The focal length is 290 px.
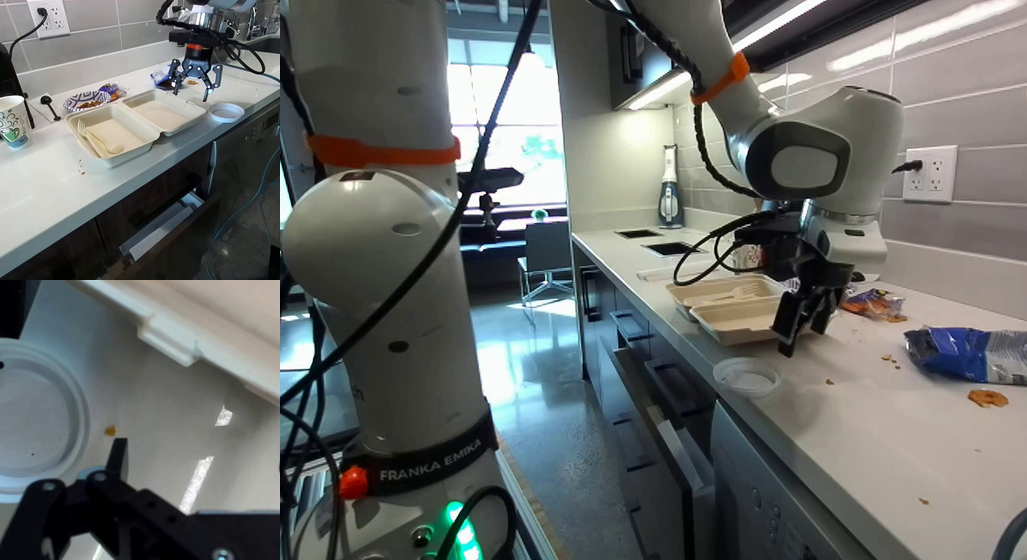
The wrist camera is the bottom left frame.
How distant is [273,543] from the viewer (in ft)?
0.27

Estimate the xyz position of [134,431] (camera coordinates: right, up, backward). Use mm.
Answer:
(-3, -7, -186)

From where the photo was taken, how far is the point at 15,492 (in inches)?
6.91

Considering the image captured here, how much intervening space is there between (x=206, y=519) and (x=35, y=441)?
0.419ft

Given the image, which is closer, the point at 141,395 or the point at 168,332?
the point at 168,332

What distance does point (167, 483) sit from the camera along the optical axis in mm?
191

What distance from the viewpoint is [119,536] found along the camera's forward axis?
0.10 meters

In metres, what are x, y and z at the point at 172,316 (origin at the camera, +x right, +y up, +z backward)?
(0.020, 0.065, -0.179)

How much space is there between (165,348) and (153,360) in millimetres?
42

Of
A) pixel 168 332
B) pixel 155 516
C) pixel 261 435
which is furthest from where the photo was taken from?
pixel 261 435

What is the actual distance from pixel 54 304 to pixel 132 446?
0.331ft

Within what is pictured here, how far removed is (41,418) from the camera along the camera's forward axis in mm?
181

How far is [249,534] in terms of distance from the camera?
0.282ft

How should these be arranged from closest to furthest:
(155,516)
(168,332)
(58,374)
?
(155,516)
(168,332)
(58,374)

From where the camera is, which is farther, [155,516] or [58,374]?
[58,374]

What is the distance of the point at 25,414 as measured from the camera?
18.0cm

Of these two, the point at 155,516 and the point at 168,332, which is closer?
the point at 155,516

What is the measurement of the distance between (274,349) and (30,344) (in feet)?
0.50

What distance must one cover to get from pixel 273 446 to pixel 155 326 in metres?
0.12

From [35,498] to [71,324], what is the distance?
0.12 m

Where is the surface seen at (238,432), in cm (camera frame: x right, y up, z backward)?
(6.6, -0.8, -18.9)

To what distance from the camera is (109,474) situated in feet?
0.39

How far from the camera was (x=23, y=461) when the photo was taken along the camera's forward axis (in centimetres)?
18.3
